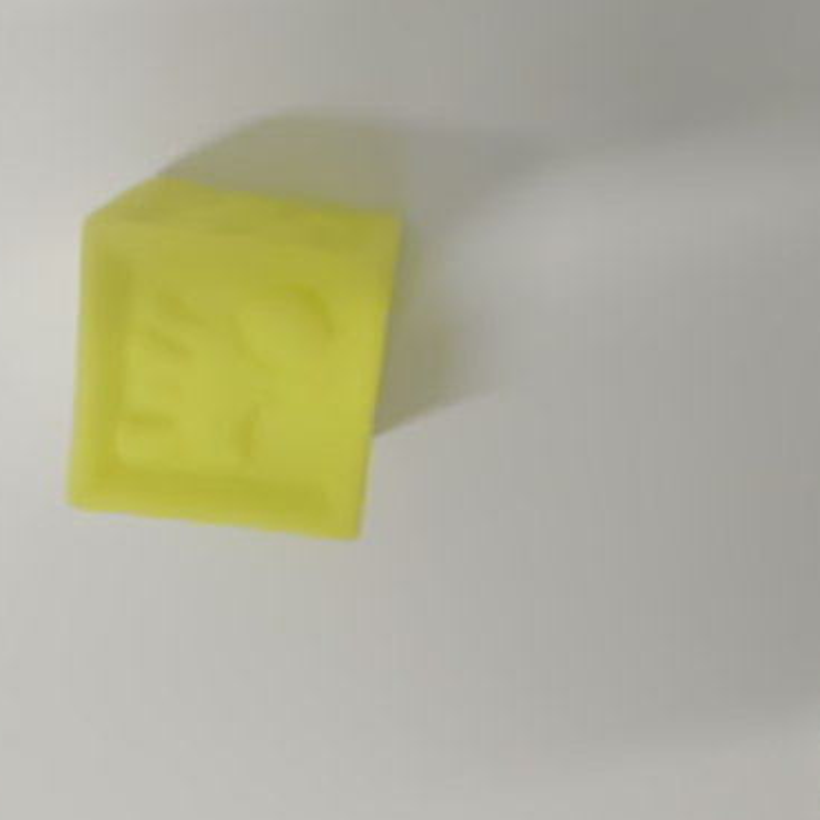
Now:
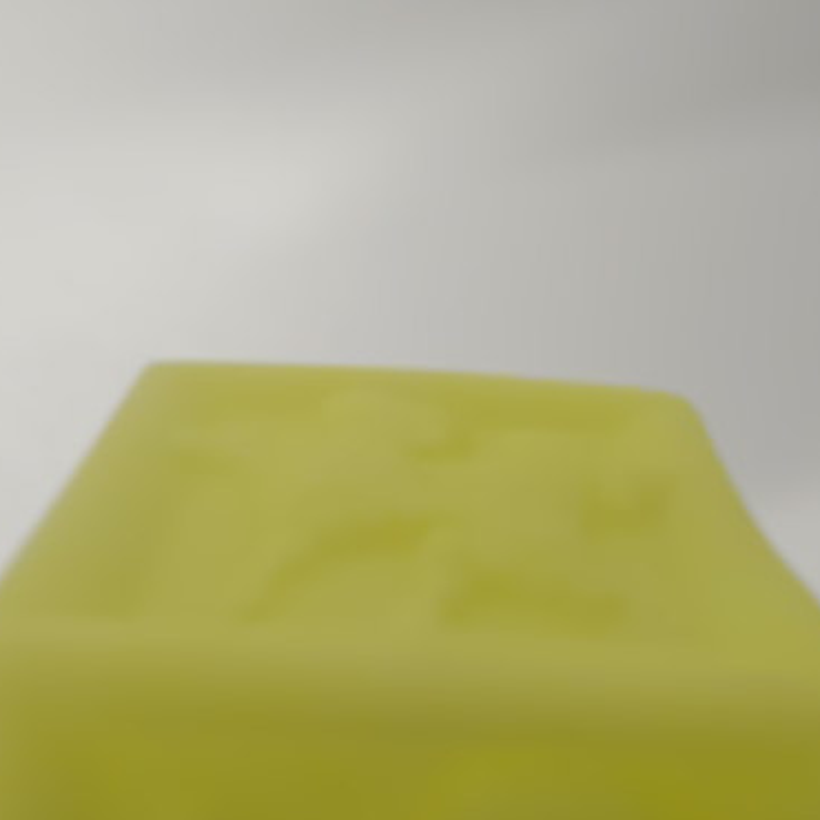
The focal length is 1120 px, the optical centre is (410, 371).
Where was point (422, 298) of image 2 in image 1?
hidden
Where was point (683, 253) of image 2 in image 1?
[575, 331]
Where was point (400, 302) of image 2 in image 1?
hidden
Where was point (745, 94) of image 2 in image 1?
[659, 145]
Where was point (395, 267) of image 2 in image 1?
hidden
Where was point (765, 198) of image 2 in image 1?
[677, 272]
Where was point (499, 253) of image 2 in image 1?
hidden
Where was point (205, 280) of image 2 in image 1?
out of view
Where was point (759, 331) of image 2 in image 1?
[662, 430]
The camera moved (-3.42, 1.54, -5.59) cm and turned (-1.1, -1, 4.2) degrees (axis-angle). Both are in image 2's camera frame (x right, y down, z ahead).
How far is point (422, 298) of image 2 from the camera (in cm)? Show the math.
In image 1: hidden, so can't triangulate
Estimated depth ≈ 31.3 cm
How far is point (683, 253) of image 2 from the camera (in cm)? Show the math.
In image 1: (575, 331)
Lens distortion: small
Without the rotation = (575, 331) rotated by (1.1, 1, -4.2) degrees = (591, 297)
Disparity in x = 591 − 683 = -92 px
Pixels from centre = 591 − 410 = 181 px
Depth = (focal length × move right − pixels from centre × move ahead) / disparity = (1120 × (-3.42) − 181 × (-5.59)) / (-92) = (-3830.4 − (-1011.79)) / (-92) = -2818.61 / (-92) = 30.6 cm
